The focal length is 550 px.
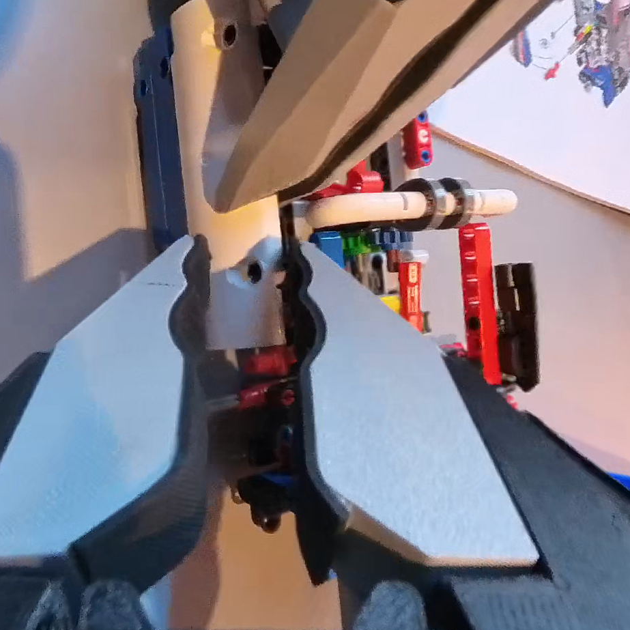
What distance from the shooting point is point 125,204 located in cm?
17.7

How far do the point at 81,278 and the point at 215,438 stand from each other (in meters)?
0.07

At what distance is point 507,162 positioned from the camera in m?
0.28

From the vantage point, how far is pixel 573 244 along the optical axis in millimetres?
316

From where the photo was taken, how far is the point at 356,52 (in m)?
0.11

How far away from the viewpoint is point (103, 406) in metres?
0.08

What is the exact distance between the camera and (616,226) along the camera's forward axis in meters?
0.34

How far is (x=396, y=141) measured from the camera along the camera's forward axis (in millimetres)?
211

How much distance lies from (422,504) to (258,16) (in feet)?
0.43

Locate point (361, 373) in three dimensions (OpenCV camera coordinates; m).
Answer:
(0.007, 0.009, 0.093)

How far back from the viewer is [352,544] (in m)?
0.07

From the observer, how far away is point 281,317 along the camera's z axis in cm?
15.1

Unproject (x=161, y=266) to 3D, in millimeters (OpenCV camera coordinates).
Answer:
(-34, -11, 116)

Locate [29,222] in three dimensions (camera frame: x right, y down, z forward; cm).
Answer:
(-8.9, -2.9, 15.9)
